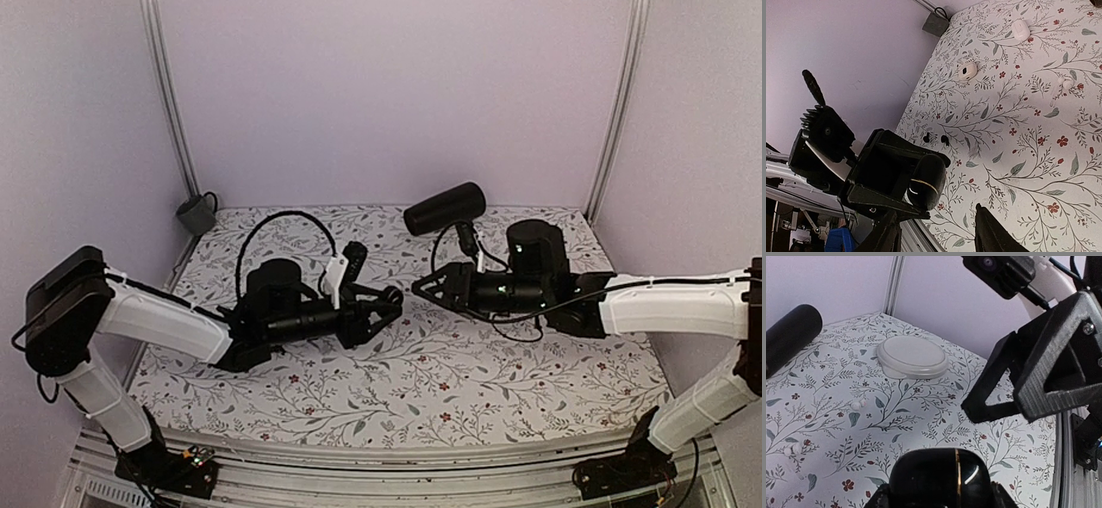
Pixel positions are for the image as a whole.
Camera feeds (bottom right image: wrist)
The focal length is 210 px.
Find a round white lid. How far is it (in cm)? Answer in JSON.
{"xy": [911, 357], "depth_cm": 47.7}
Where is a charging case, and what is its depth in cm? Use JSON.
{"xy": [930, 489], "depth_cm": 7.3}
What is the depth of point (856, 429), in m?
0.309
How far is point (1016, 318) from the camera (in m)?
0.602
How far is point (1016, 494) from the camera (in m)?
0.286
